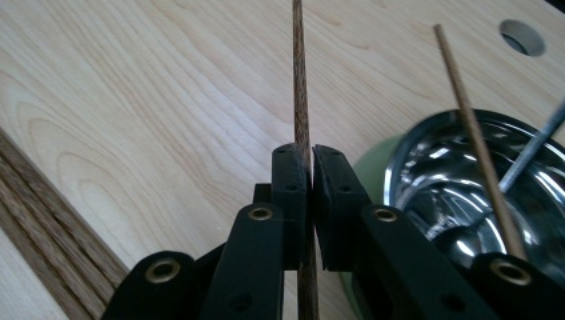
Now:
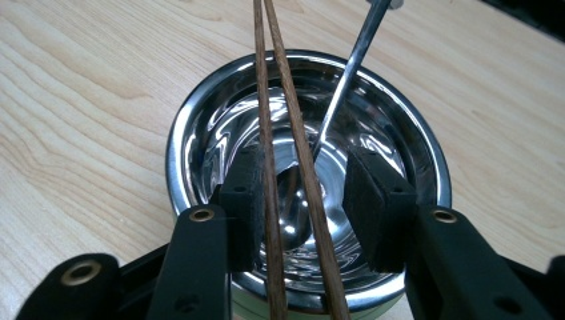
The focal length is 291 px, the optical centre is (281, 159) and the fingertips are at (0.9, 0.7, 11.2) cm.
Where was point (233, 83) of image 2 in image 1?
[432, 133]
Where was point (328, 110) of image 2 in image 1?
[503, 175]
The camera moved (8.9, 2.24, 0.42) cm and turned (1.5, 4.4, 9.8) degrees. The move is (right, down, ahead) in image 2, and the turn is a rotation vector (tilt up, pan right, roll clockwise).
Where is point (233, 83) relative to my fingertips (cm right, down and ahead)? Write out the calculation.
Same point in image 1: (432, 133)
Lens distortion: small
Corrected for the turn = (432, 133) rotated by (-1.5, -4.4, -9.8) degrees = (399, 119)
Disparity in x = 399 - 233 = 166 px
Pixels from centre = 399 - 281 = 118 px
Depth = (focal length × move right - pixels from centre × move ahead) / disparity = (291 × 8.9 - 118 × 0.42) / 166 = (2589.9 - 49.56) / 166 = 2540.34 / 166 = 15.3 cm
Right of the camera = (x - centre x) × depth / focal length = (233 - 281) × 15.3 / 291 = -2.5 cm
Down from the camera = (y - centre y) × depth / focal length = (83 - 159) × 15.3 / 291 = -4.0 cm
From the fingertips = (right, down, depth) - fingertips = (-2.5, -4.0, 15.3) - (0.9, 0.7, 11.2) = (-3.4, -4.7, 4.1) cm
Would closing now pinch that exact spot? no
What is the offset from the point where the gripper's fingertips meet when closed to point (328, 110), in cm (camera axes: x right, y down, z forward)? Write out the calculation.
Same point in image 1: (503, 175)
Lens distortion: small
Corrected for the turn = (503, 175) rotated by (-1.5, -4.4, -9.8) degrees = (470, 147)
Disparity in x = 470 - 328 = 142 px
Pixels from centre = 470 - 281 = 189 px
Depth = (focal length × move right - pixels from centre × move ahead) / disparity = (291 × 8.9 - 189 × 0.42) / 142 = (2589.9 - 79.38) / 142 = 2510.52 / 142 = 17.7 cm
Right of the camera = (x - centre x) × depth / focal length = (328 - 281) × 17.7 / 291 = 2.9 cm
Down from the camera = (y - centre y) × depth / focal length = (110 - 159) × 17.7 / 291 = -3.0 cm
From the fingertips = (right, down, depth) - fingertips = (2.9, -3.0, 17.7) - (0.9, 0.7, 11.2) = (2.0, -3.7, 6.5) cm
Would closing now pinch that exact spot? no
